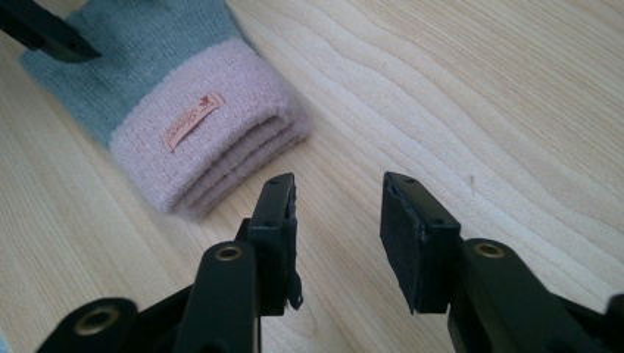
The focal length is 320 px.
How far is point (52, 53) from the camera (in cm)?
15.1
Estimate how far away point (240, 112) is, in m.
0.140
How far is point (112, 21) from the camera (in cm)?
18.7
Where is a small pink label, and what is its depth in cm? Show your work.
Pixel: (211, 100)
Opposite edges: (165, 143), (217, 94)
Size in pixels = √((217 - 165)² + (143 - 94)²) = 71 px
Actual size ≈ 3.3 cm
Depth = focal length × actual size / size in pixels = 320 × 3.3 / 71 = 14.9 cm
